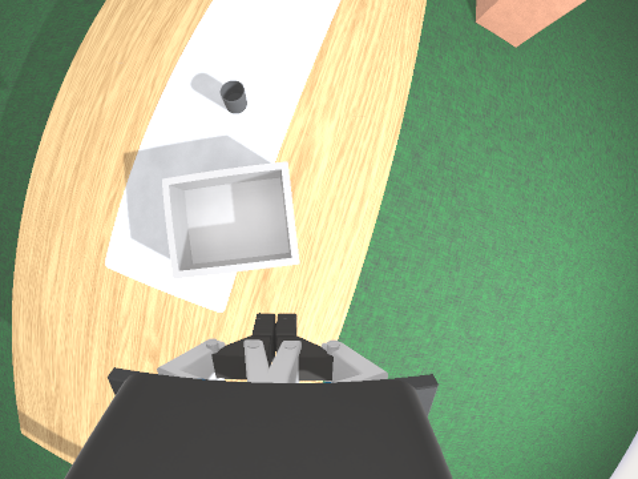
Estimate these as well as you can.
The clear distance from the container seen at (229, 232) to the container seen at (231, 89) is 3.7 in.
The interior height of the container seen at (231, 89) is 1.6 in.
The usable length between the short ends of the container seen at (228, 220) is 5.4 in.
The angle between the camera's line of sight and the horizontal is 82 deg.
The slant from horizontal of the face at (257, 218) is 0 deg.
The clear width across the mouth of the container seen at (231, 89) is 1.2 in.
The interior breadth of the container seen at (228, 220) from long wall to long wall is 4.1 in.
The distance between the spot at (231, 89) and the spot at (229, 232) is 8.0 in.
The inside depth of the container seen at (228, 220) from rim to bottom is 2.6 in.
